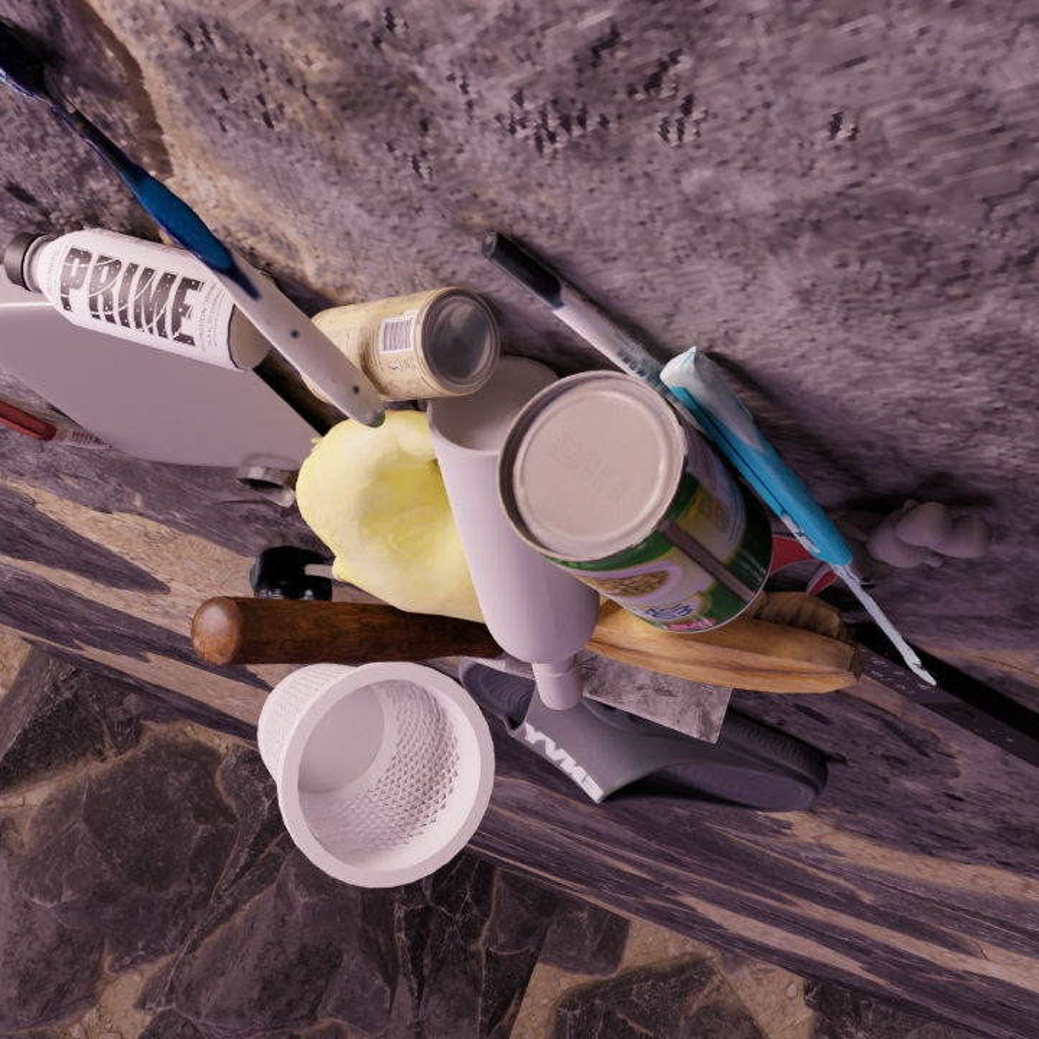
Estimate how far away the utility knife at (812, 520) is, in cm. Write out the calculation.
Edges: (667, 365), (937, 681)
Real size across the line of sight ≈ 14.9 cm
Size in pixels = √((937 − 667)² + (681 − 365)²) = 416 px
Focal length ≈ 1320 px
Depth = focal length × real size ÷ size in pixels = 1320 × 14.9 ÷ 416 = 47.3 cm
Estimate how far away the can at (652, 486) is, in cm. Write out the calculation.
Edges: (517, 416), (766, 583)
Real size across the line of sight ≈ 10.9 cm
Size in pixels = √((766 − 517)² + (583 − 416)²) = 300 px
Depth = focal length × real size ÷ size in pixels = 1320 × 10.9 ÷ 300 = 48.0 cm
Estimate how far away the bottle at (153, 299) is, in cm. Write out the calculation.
Edges: (6, 259), (262, 333)
Real size across the line of sight ≈ 10.8 cm
Size in pixels = √((262 − 6)² + (333 − 259)²) = 266 px
Depth = focal length × real size ÷ size in pixels = 1320 × 10.8 ÷ 266 = 53.6 cm
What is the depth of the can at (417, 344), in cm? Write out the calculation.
Edges: (338, 348), (496, 319)
Real size across the line of sight ≈ 6.0 cm
Size in pixels = √((496 − 338)² + (348 − 319)²) = 161 px
Depth = focal length × real size ÷ size in pixels = 1320 × 6.0 ÷ 161 = 49.2 cm
